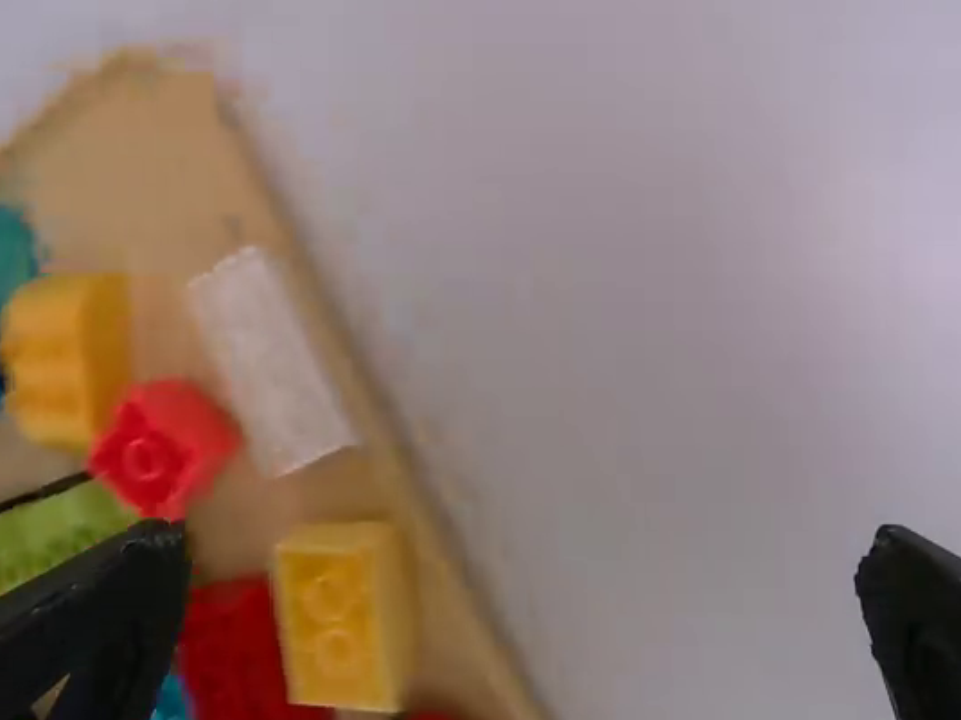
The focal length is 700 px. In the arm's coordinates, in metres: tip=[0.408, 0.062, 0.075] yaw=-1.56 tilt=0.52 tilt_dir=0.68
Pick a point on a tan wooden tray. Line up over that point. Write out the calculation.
Tan wooden tray: at (144, 194)
Where the gripper would land: (644, 416)
Offset right in the picture ≈ -0.158 m
Offset up in the picture ≈ 0.065 m
Picture right, in the arm's axes = (cos(yaw), sin(yaw)) = (cos(-1.56), sin(-1.56)) = (0.011, -1.000)
Picture up, in the arm's axes = (-sin(yaw), cos(yaw)) = (1.000, 0.011)
Move = offset right × picture right + offset up × picture up = -0.158 × (0.011, -1.000) + 0.065 × (1.000, 0.011) = (0.063, 0.159) m
Goal = tip + move = (0.408, 0.062) + (0.063, 0.159) = (0.471, 0.221) m
Length of the move = √(0.063² + 0.159²) = 0.171 m
Lined up before moving (within 0.02 m)? 0.171 ≥ 0.02, so no
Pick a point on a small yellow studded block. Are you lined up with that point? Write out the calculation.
Small yellow studded block: at (336, 614)
Where the gripper would land: (644, 416)
Offset right in the picture ≈ -0.081 m
Offset up in the picture ≈ -0.056 m
Picture right, in the arm's axes = (cos(yaw), sin(yaw)) = (cos(-1.56), sin(-1.56)) = (0.011, -1.000)
Picture up, in the arm's axes = (-sin(yaw), cos(yaw)) = (1.000, 0.011)
Move = offset right × picture right + offset up × picture up = -0.081 × (0.011, -1.000) + (-0.056) × (1.000, 0.011) = (-0.057, 0.080) m
Goal = tip + move = (0.408, 0.062) + (-0.057, 0.080) = (0.351, 0.142) m
Length of the move = √((-0.057)² + 0.080²) = 0.098 m
Lined up (within 0.02 m)? 0.098 ≥ 0.02, so no
